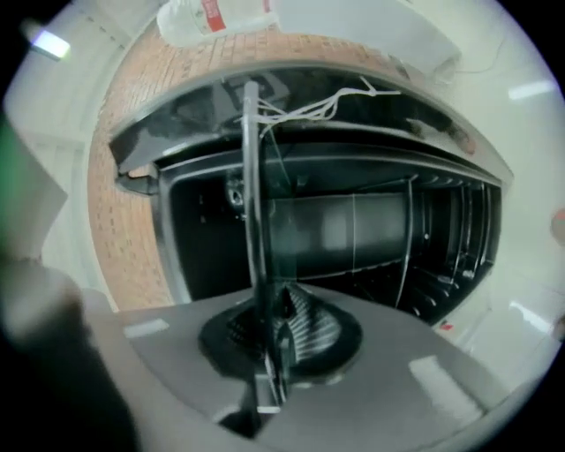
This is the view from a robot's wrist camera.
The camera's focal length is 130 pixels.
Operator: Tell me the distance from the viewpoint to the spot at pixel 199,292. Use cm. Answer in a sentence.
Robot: The camera is separated from the spot at pixel 199,292 by 14 centimeters.
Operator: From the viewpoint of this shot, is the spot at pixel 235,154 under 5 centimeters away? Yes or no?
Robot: No
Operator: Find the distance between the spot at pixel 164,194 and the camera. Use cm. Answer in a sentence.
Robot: Relative to the camera, the spot at pixel 164,194 sits at a depth of 11 centimeters.
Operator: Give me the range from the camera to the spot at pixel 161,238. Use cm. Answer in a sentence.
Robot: In camera coordinates, the spot at pixel 161,238 has a depth of 11 centimeters.
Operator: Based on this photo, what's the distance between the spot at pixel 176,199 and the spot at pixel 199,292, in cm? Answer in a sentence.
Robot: The actual distance between the spot at pixel 176,199 and the spot at pixel 199,292 is close to 11 centimeters.
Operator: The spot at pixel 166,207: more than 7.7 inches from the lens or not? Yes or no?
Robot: No
